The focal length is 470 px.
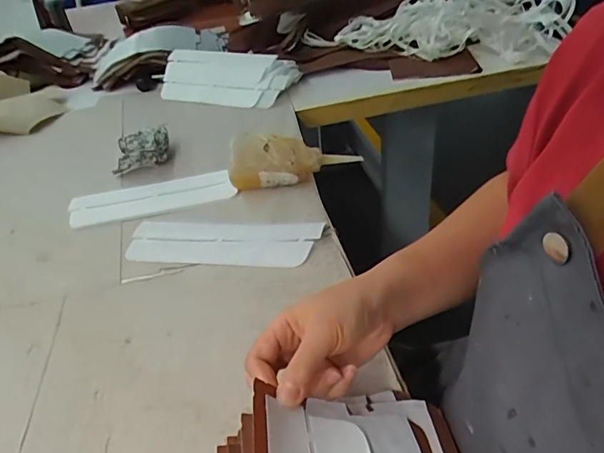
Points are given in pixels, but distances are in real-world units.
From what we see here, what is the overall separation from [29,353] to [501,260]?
41.4cm

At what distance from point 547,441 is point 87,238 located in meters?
0.527

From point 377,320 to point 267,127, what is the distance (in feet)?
1.579

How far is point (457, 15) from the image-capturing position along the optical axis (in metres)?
0.794

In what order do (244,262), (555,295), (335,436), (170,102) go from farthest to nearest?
(170,102) → (244,262) → (335,436) → (555,295)

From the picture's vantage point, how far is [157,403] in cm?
37.6

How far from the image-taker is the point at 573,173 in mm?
232

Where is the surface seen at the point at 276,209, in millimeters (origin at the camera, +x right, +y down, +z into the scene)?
(-31, -21, 572)

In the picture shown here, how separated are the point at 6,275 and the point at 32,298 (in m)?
0.064

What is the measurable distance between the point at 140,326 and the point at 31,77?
776 millimetres

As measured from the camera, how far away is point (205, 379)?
390 mm

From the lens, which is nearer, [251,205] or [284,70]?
[251,205]

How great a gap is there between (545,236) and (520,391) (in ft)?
0.242

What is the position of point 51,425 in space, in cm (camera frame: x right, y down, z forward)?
(-20.0, 15.9, 37.2)

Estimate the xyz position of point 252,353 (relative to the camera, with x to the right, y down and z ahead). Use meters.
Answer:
(-0.033, 0.085, 0.311)

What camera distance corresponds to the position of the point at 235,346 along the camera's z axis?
417mm

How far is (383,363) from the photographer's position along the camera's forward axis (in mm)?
374

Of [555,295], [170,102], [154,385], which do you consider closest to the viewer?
[555,295]

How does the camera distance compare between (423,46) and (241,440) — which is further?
(423,46)

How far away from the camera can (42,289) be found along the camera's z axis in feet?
1.632

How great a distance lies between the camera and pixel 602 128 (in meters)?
0.217

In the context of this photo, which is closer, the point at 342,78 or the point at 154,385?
the point at 154,385

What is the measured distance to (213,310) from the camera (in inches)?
17.78
